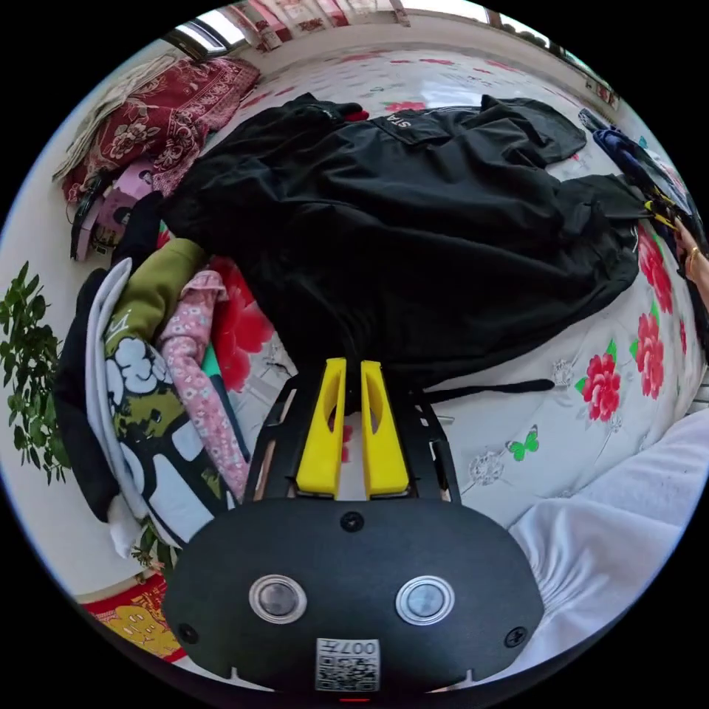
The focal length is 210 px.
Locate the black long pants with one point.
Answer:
[413,244]

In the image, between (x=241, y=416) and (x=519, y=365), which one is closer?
(x=519, y=365)

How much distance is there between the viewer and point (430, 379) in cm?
17.9

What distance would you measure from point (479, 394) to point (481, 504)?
112mm

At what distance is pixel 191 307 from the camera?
0.186m

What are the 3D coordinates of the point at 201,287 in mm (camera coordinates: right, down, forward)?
(-175, -81, 185)

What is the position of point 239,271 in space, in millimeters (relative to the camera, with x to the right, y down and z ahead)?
(-150, -113, 224)

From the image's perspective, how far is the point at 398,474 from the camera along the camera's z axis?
0.209 feet

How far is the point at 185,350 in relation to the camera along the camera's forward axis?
0.554 ft

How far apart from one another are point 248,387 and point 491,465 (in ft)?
0.860

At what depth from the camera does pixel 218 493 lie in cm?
14.1

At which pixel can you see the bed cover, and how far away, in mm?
[517, 436], 151 mm

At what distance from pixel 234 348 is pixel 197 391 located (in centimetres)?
6.8

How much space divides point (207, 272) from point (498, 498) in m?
0.408

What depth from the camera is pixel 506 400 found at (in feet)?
0.514

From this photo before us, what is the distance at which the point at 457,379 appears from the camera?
0.172 meters

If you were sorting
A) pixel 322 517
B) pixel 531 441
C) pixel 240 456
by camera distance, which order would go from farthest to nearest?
pixel 240 456 → pixel 531 441 → pixel 322 517

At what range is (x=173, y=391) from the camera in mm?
147

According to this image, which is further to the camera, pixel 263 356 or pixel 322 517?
pixel 263 356
